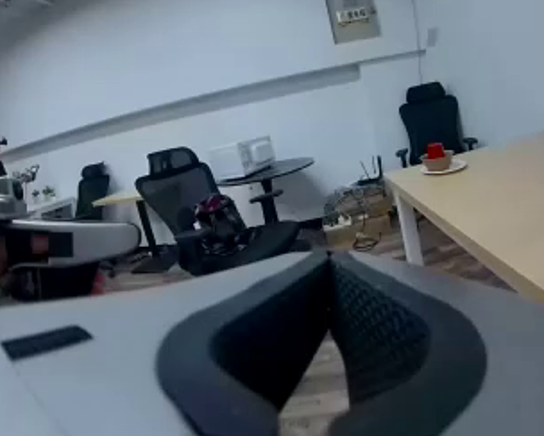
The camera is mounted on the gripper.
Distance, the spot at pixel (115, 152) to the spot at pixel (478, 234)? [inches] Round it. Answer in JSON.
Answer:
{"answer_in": 124}
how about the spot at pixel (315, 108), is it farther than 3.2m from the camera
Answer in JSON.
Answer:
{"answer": false}
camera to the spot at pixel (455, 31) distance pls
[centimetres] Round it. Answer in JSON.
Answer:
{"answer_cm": 141}
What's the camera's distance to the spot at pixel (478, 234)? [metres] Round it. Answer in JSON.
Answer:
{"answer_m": 0.40}
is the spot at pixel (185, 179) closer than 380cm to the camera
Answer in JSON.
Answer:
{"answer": true}
